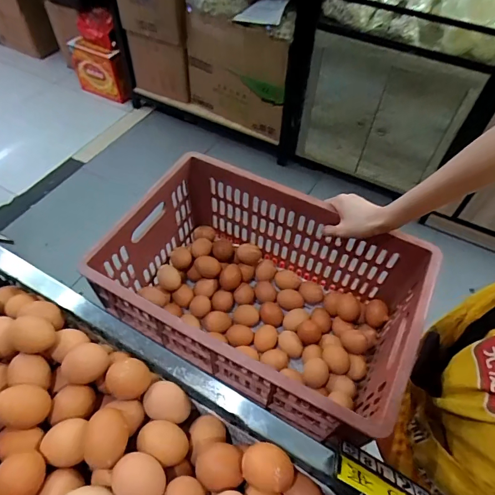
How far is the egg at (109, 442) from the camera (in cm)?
36.4
